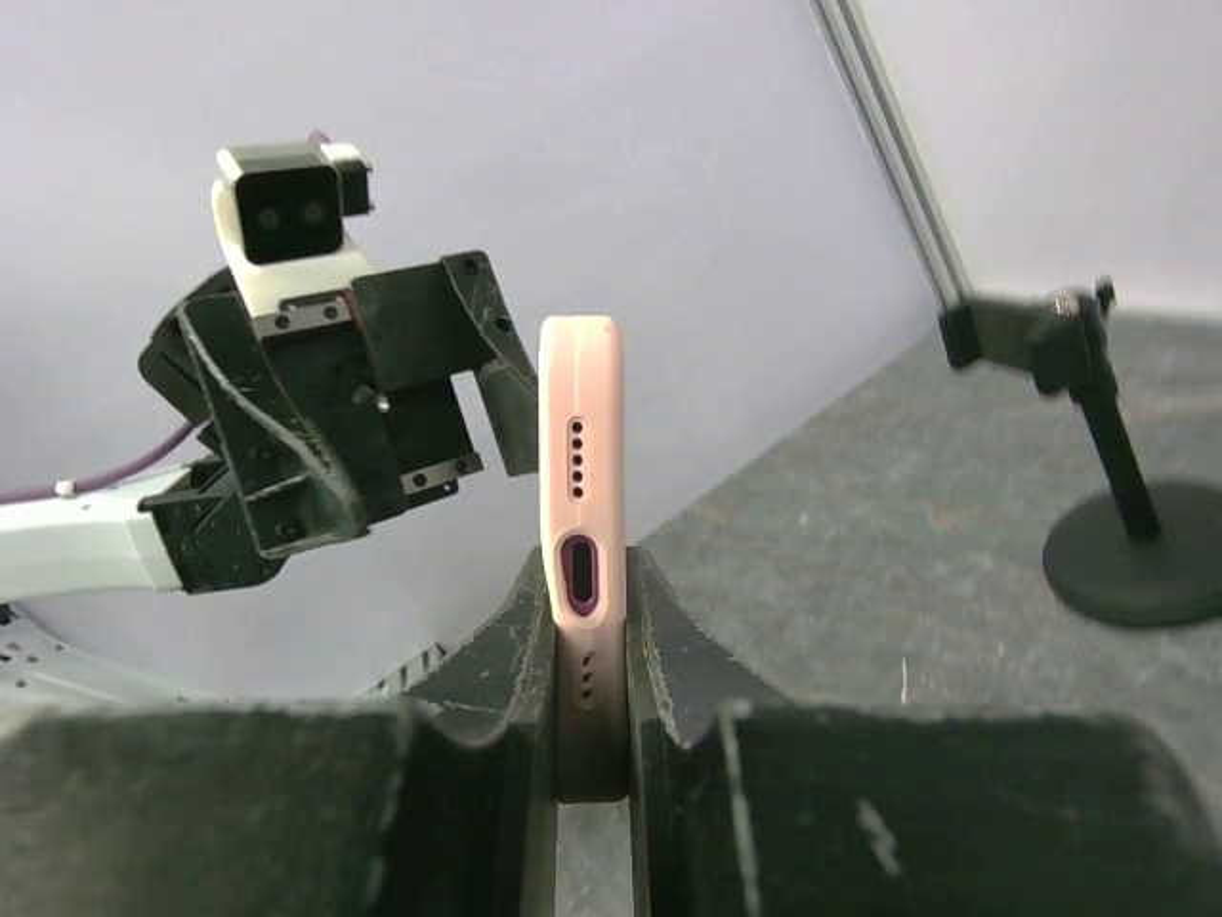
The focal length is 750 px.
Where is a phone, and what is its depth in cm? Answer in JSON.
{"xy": [583, 344], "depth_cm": 10.5}
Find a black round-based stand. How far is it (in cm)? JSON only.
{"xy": [1121, 581], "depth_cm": 40.9}
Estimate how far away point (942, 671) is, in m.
0.447
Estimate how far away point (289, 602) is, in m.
0.787
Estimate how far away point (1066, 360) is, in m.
0.335
